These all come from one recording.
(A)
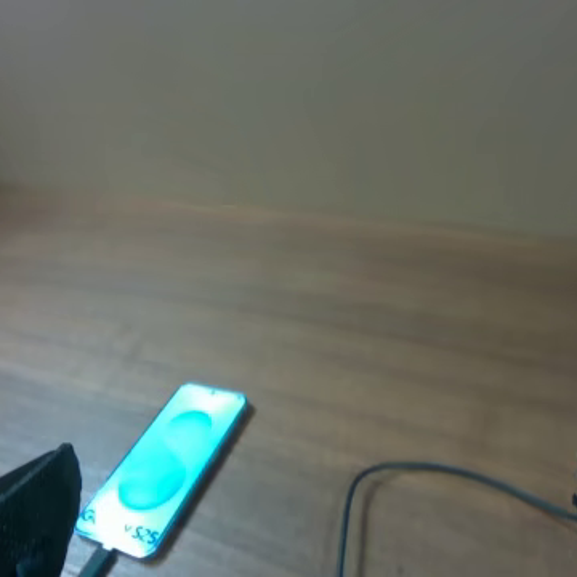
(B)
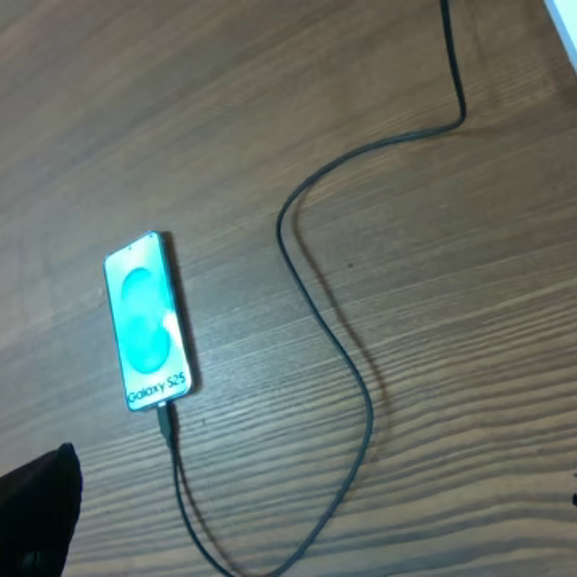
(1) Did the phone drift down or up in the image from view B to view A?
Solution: Down
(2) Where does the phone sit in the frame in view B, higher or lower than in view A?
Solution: Higher
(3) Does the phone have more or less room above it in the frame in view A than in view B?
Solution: More
